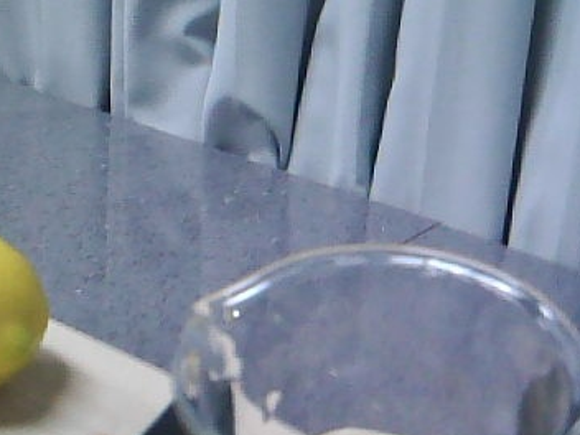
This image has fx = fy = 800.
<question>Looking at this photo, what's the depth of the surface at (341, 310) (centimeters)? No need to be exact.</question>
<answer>11 centimeters from the camera.</answer>
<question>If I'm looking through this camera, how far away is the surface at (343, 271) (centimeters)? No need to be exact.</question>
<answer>Roughly 11 centimeters.</answer>
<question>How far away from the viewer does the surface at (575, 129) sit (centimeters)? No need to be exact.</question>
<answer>Maybe 54 centimeters.</answer>
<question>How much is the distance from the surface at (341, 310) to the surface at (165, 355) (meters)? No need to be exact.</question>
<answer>Roughly 0.30 meters.</answer>
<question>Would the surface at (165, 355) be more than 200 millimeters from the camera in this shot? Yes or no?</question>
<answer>Yes.</answer>
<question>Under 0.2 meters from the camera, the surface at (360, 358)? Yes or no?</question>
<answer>Yes.</answer>
